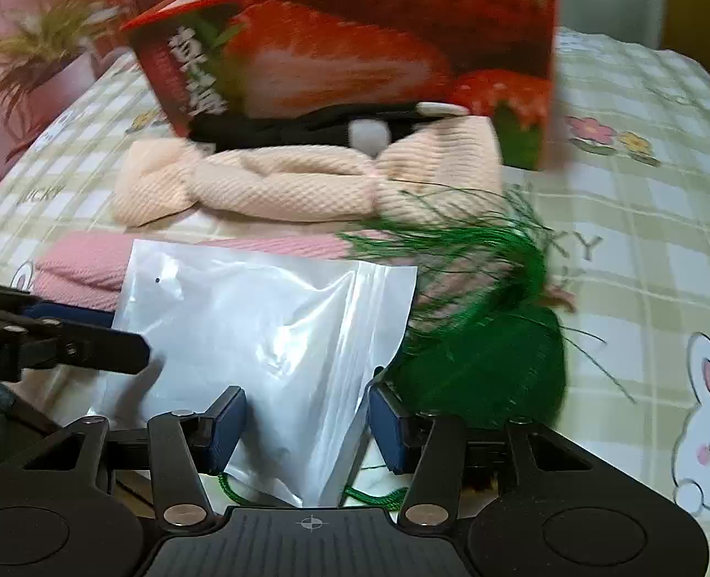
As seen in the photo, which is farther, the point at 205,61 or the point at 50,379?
the point at 205,61

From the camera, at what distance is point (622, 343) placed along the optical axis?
171mm

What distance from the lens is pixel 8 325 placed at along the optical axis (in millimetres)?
104

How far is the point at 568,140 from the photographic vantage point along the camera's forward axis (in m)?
0.267

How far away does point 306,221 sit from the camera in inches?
9.31

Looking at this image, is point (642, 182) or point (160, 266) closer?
point (160, 266)

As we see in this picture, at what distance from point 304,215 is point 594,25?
127.5 centimetres

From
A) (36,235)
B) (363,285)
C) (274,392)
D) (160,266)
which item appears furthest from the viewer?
(36,235)

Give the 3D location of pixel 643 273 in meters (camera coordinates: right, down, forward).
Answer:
(0.165, -0.010, 0.192)

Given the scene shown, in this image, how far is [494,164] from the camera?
0.205 m

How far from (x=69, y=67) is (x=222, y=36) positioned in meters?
0.556

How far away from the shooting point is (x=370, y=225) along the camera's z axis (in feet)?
0.740

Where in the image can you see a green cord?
[369, 494]

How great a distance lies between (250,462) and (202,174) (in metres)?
0.187

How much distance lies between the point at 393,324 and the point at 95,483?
0.132m

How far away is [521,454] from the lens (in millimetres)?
73

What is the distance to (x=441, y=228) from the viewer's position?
20.2cm

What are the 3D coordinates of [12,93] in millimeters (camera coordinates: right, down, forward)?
(-562, -340, 452)
